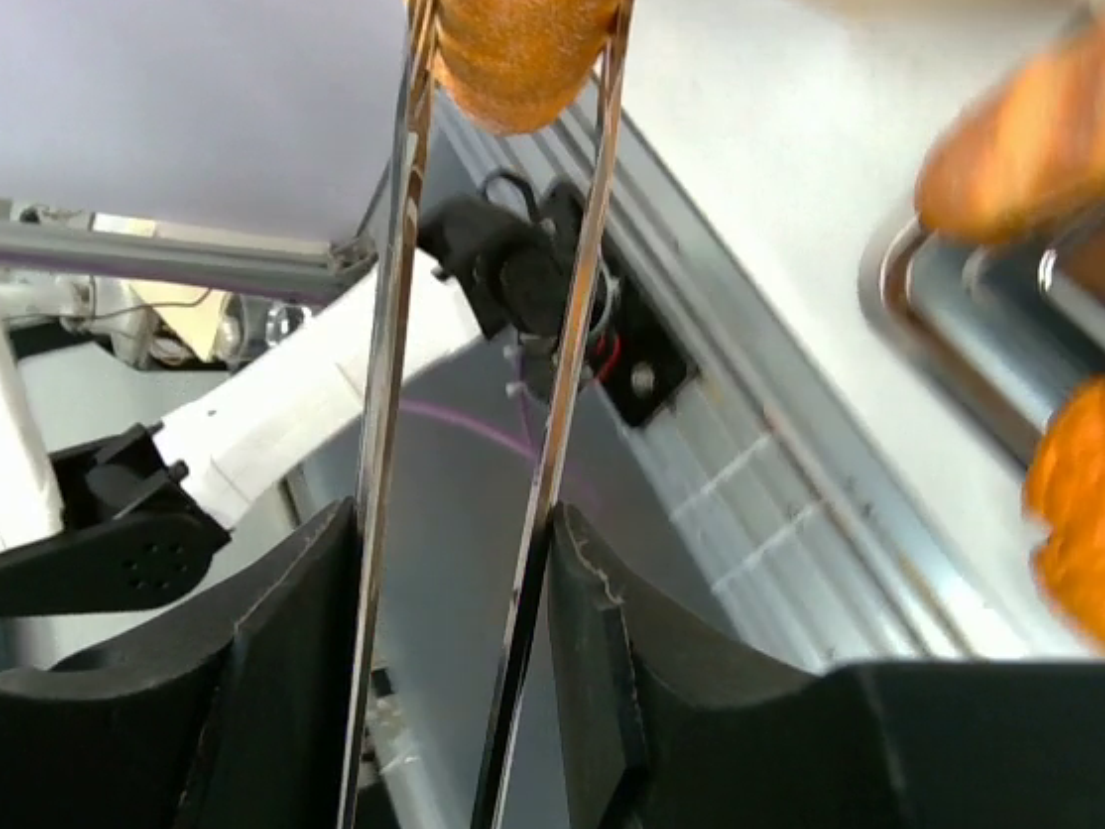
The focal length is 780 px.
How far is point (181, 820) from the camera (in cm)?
6.1
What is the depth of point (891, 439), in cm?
40.7
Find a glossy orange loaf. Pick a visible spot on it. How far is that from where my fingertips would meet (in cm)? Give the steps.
Where the fingertips would meet: pixel (453, 516), depth: about 14.9 cm
Glossy orange loaf: pixel (528, 10), depth: about 14.6 cm
Ahead = object depth - fingertip depth = 14.6 - 14.9 = -0.3 cm
Right of the fingertips: about 1.4 cm
Down from the fingertips: about -9.6 cm
Straight-line distance = sqrt(ahead^2 + right^2 + down^2) = sqrt((-0.3)^2 + 1.4^2 + (-9.6)^2) = 9.7 cm
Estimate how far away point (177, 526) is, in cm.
41.1
